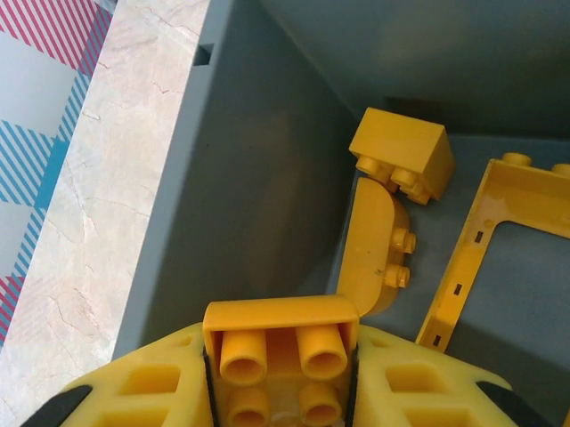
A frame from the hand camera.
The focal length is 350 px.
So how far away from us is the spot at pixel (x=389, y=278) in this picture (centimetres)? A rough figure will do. Looks like 15 centimetres.
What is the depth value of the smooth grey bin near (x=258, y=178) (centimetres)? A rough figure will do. Its depth is about 12 centimetres.
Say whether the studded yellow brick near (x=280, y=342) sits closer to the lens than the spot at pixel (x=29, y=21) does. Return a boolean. True
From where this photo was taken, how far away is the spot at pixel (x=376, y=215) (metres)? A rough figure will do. I'd estimate 0.15 metres.
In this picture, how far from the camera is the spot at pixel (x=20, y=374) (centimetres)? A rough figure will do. It's 34 centimetres away.
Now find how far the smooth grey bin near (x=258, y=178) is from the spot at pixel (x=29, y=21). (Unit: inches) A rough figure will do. Estimated: 16 inches.
